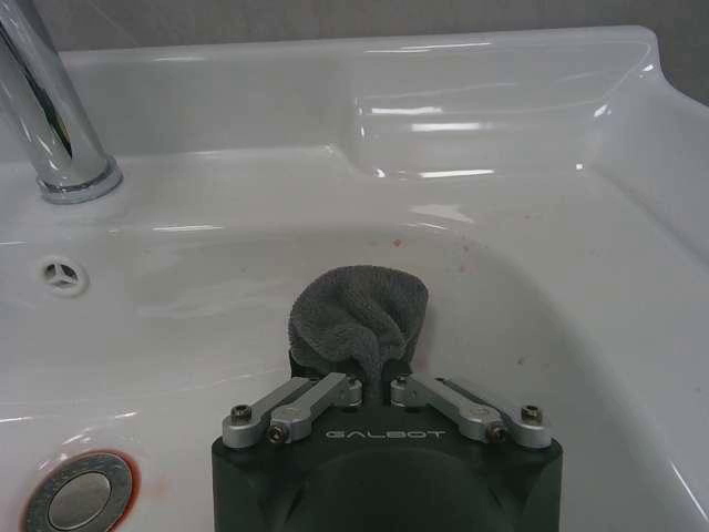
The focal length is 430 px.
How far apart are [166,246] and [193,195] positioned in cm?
4.2

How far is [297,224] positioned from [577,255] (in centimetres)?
16.0

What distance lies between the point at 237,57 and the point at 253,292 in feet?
0.53

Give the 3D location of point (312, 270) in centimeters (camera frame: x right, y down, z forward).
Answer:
(-2.3, 0.1, 27.4)

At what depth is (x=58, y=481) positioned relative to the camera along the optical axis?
27.2 centimetres

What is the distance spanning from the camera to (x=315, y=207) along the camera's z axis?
0.910 feet

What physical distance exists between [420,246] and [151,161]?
0.678 ft

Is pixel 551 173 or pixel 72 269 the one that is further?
pixel 551 173

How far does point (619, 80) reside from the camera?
0.990 feet

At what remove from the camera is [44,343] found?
0.28 meters

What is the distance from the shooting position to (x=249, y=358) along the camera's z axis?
29.3cm

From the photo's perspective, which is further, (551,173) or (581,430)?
(551,173)

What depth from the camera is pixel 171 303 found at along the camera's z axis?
0.28 m

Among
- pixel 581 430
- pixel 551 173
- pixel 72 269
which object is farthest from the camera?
pixel 551 173

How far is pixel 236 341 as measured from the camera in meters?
0.29

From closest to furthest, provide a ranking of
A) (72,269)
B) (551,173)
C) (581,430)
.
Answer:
1. (581,430)
2. (72,269)
3. (551,173)

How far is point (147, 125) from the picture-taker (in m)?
0.31

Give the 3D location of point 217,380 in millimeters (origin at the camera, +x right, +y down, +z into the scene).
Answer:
(-89, 76, 294)

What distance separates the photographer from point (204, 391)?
0.29 m

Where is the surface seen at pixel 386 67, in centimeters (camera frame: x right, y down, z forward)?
(2.6, -14.4, 30.4)

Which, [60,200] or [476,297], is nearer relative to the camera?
[476,297]

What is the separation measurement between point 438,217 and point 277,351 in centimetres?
13.8

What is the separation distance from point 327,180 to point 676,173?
0.21 meters
